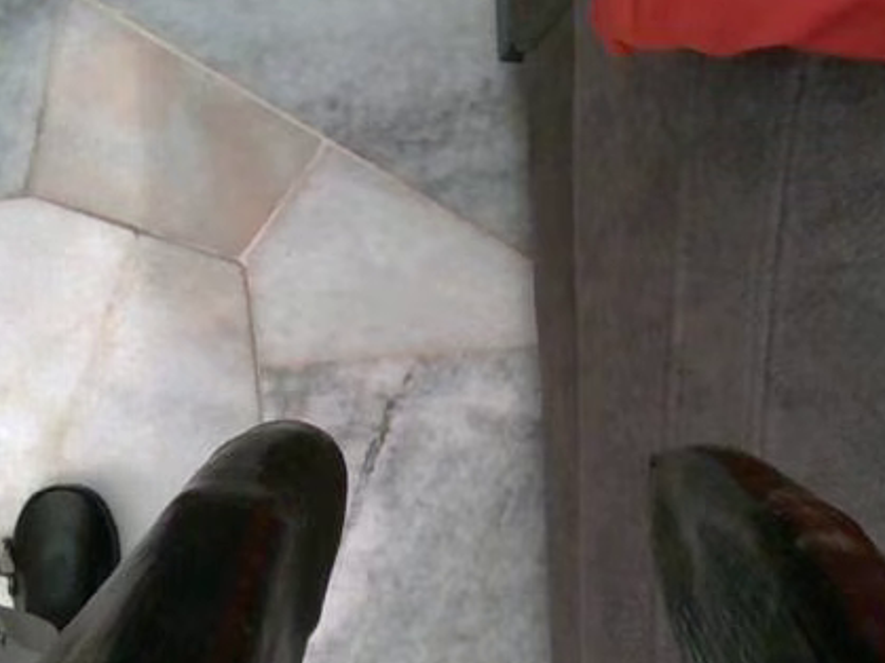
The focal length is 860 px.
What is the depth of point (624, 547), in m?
0.374
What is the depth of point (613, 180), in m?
0.367
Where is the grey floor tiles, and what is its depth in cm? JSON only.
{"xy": [391, 275], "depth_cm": 67.5}
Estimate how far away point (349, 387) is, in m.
0.671
